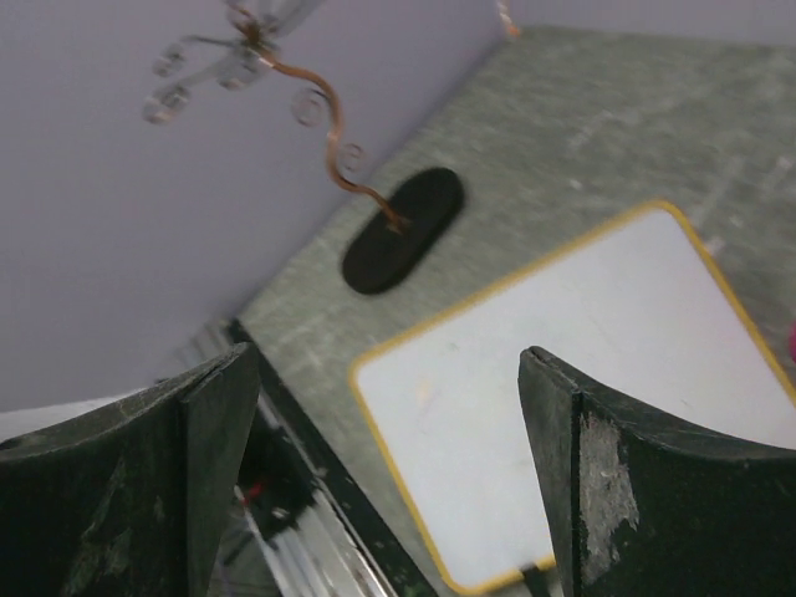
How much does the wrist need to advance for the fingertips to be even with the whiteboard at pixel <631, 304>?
15.0 cm

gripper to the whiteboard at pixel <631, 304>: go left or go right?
right

